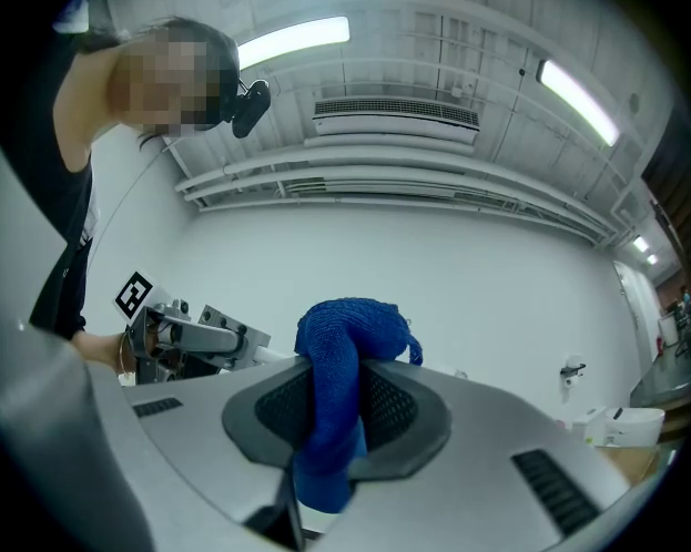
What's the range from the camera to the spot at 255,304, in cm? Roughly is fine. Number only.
111
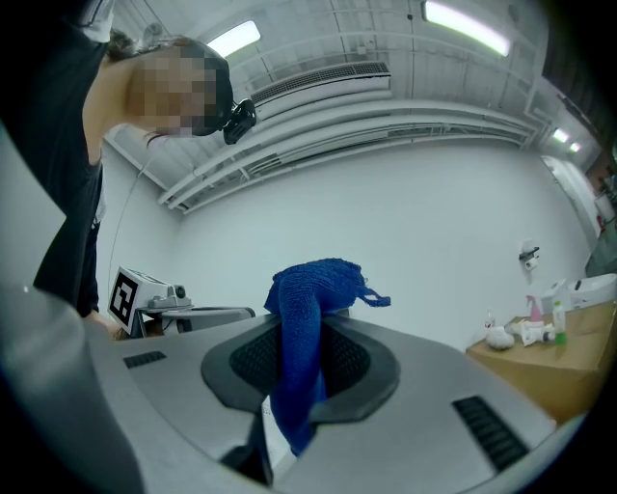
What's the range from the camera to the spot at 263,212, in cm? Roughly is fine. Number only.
146
